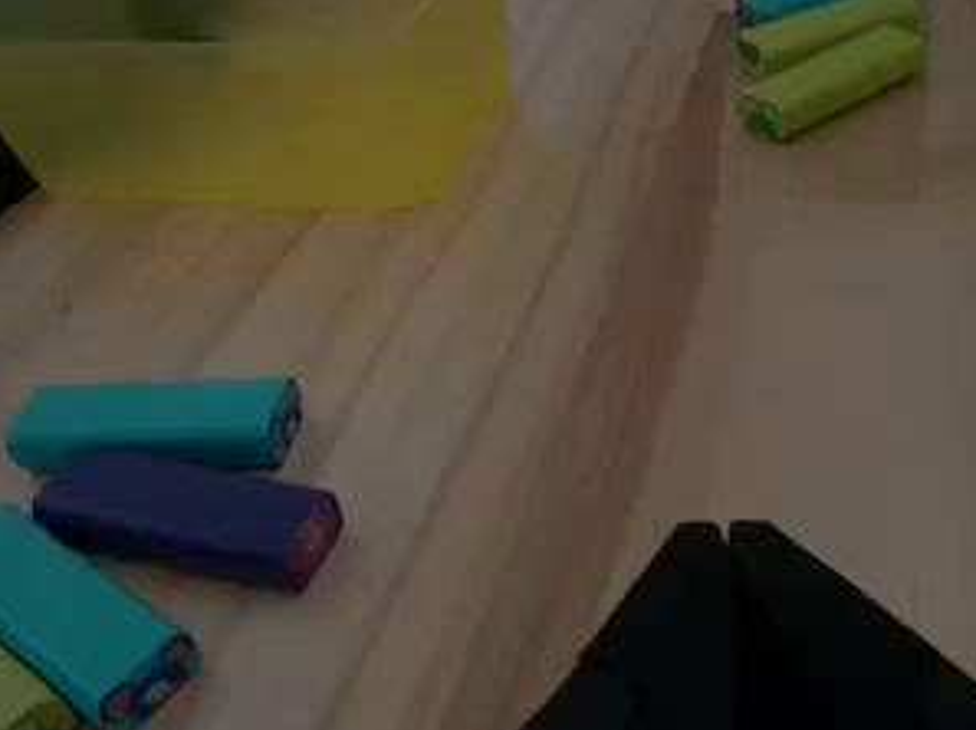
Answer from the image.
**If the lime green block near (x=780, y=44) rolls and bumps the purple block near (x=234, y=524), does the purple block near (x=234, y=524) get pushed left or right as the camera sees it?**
Left

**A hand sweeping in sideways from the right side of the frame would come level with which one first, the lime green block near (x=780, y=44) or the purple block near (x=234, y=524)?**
The lime green block

